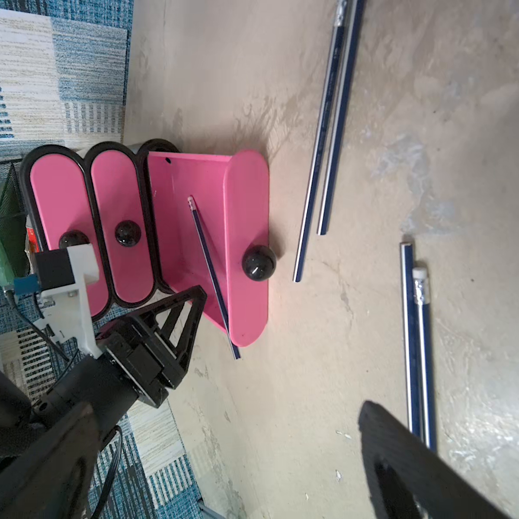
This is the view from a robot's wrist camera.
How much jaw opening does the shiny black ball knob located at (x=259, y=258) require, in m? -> around 0.031m
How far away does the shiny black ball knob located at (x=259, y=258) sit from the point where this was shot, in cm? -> around 25.4cm
